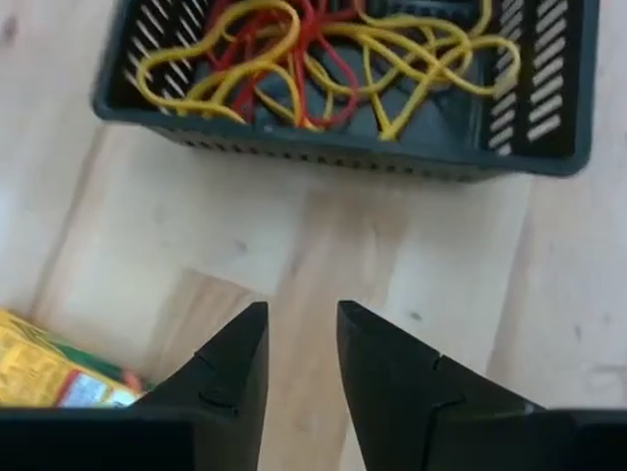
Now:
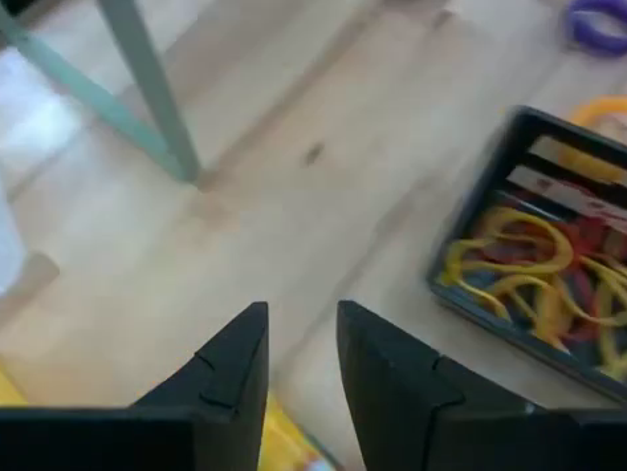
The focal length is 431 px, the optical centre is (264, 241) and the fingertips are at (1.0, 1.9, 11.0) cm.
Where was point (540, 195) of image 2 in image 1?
out of view
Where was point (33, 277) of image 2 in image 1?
out of view
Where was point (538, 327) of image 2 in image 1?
[297, 120]
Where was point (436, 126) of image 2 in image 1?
out of view
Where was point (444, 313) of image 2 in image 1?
[198, 151]
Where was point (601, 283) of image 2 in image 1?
[361, 46]
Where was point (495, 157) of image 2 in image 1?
out of view
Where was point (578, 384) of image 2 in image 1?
[379, 173]
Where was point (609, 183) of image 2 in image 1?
out of view
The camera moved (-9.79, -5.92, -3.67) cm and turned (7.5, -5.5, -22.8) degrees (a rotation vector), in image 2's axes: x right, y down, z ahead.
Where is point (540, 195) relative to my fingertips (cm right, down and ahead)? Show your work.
In image 1: out of view, so can't triangulate
Depth by eye ≈ 24.4 cm
Right of the camera ≈ 15.8 cm
Down from the camera ≈ -2.6 cm
From the fingertips = (right, down, depth) − fingertips = (15.8, -2.6, 24.4) − (1.0, 1.9, 11.0) = (14.8, -4.5, 13.4) cm
Is that point where the fingertips would close? no
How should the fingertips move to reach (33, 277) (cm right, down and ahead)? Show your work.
In image 1: out of view, so can't triangulate
Depth by eye ≈ 26.7 cm
Right of the camera ≈ -14.5 cm
Down from the camera ≈ 2.3 cm
From the fingertips = (right, down, depth) − fingertips = (-14.5, 2.3, 26.7) − (1.0, 1.9, 11.0) = (-15.5, 0.4, 15.7) cm
Is that point where the fingertips would close? no
